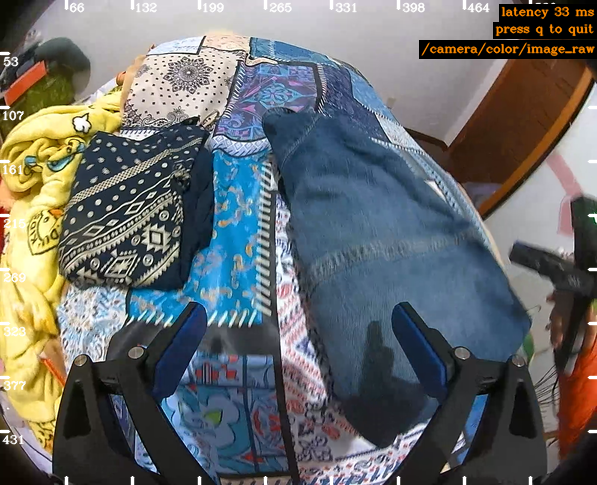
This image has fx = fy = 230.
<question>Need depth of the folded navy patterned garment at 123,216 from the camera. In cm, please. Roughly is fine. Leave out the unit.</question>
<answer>21</answer>
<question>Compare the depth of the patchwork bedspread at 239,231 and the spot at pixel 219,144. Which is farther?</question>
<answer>spot at pixel 219,144</answer>
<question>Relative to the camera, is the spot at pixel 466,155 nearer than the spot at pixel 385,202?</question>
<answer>no</answer>
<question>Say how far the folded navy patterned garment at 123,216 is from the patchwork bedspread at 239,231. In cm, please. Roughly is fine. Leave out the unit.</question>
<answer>15</answer>
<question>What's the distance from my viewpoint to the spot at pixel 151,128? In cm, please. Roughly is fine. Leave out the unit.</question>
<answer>33</answer>
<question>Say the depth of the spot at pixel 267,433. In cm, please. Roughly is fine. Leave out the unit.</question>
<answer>13</answer>
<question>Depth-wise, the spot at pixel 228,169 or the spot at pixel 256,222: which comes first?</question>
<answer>spot at pixel 256,222</answer>
